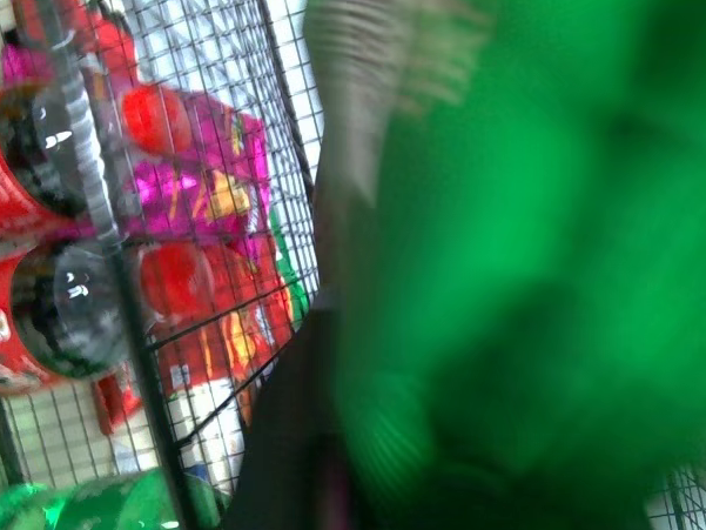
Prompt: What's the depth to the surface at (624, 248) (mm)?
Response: Looks like 64mm.

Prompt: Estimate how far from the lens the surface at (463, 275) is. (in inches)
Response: Looks like 2.5in.

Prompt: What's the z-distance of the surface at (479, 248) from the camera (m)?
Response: Somewhere near 0.063m.

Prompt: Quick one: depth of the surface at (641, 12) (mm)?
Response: Approximately 66mm.

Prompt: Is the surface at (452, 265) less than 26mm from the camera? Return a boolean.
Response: False

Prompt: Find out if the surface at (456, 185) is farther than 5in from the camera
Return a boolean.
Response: False

